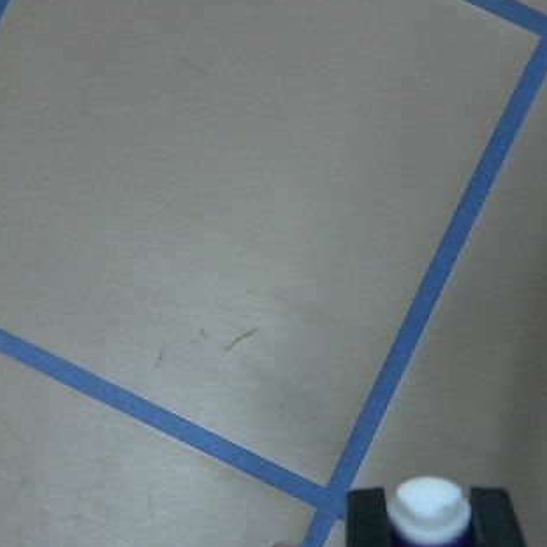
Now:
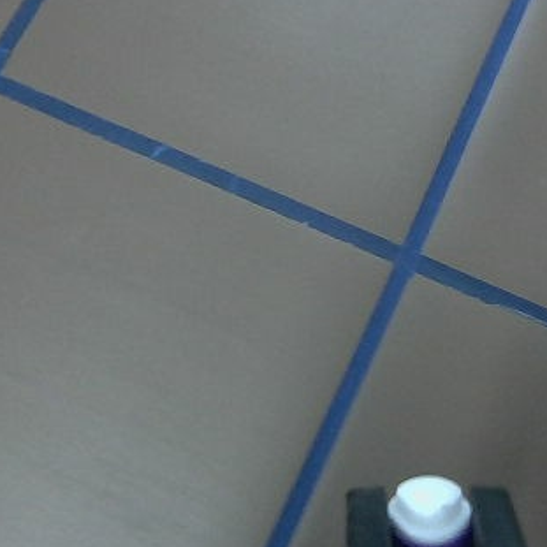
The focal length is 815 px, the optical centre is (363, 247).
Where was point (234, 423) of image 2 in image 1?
out of view
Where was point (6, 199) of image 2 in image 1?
out of view
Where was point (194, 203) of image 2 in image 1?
out of view
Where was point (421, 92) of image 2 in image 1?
out of view
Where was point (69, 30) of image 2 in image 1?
out of view
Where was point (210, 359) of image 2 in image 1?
out of view
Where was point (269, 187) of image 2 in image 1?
out of view
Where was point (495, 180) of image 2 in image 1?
out of view
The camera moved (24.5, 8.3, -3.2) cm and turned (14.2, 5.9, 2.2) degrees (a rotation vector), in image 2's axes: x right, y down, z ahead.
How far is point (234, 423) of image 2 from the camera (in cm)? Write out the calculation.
Same point in image 1: out of view, so can't triangulate
Depth by eye ≈ 39.2 cm
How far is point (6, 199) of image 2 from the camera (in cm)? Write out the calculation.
Same point in image 1: out of view, so can't triangulate
Depth by eye ≈ 41.1 cm
